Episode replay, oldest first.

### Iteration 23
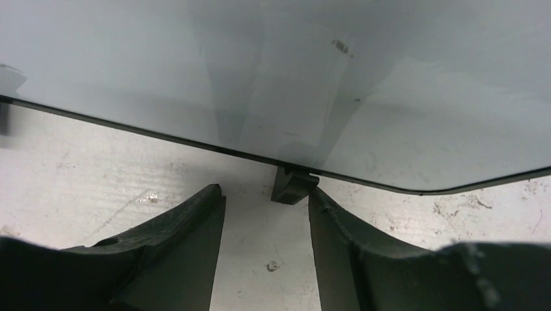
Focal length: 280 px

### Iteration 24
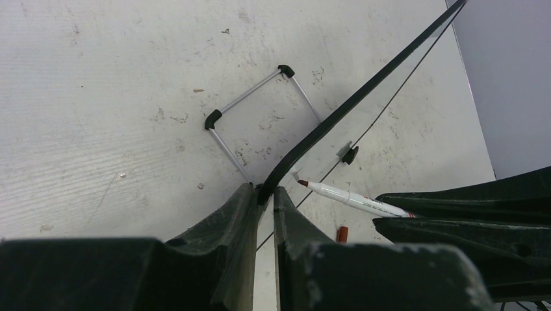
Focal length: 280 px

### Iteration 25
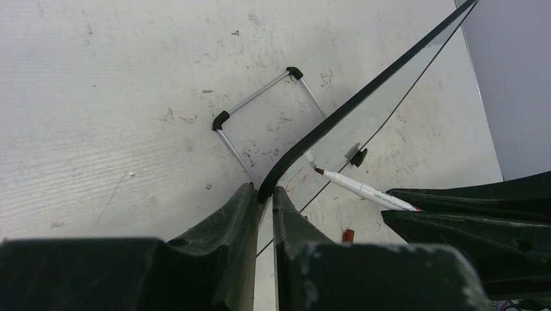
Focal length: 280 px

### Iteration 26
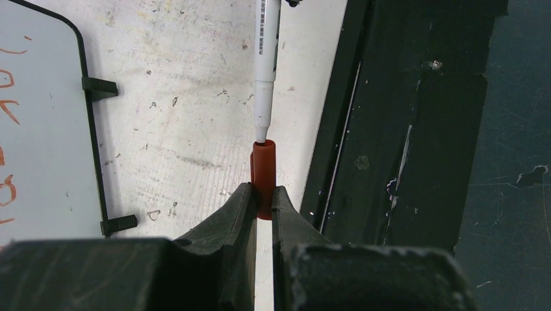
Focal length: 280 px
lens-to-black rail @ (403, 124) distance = 12 inches
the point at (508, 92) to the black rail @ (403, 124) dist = 5 inches
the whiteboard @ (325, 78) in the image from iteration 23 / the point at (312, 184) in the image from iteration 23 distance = 3 inches
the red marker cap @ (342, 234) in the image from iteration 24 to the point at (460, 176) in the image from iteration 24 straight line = 15 inches
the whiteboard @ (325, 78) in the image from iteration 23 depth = 3 inches
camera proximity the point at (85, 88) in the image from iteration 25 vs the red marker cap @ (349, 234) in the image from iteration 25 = The point at (85, 88) in the image from iteration 25
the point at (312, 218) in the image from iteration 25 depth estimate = 15 inches
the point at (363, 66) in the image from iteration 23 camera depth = 3 inches
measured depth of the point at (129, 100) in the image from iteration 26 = 12 inches
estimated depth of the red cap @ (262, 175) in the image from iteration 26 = 5 inches
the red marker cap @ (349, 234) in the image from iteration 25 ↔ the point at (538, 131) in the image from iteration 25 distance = 25 inches
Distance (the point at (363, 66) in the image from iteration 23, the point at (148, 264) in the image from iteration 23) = 3 inches
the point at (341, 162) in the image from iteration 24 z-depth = 17 inches
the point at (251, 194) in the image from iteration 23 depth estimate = 6 inches
